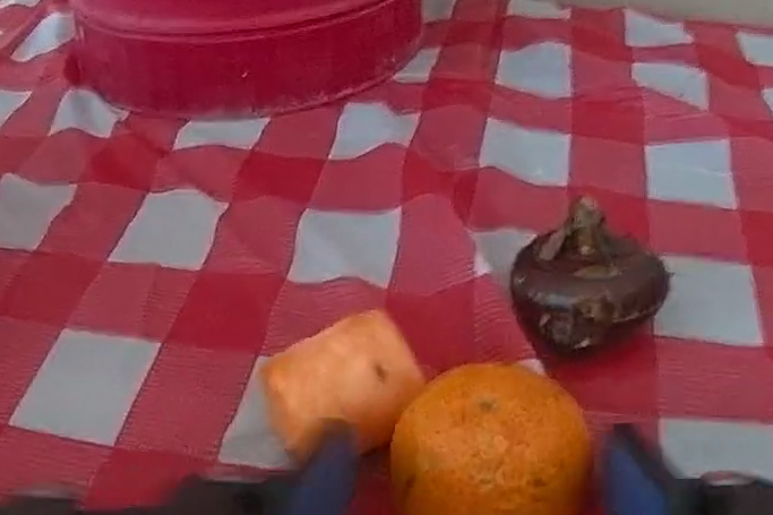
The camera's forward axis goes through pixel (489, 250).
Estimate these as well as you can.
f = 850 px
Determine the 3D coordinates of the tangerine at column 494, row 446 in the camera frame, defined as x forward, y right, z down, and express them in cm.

(14.4, 0.2, 3.5)

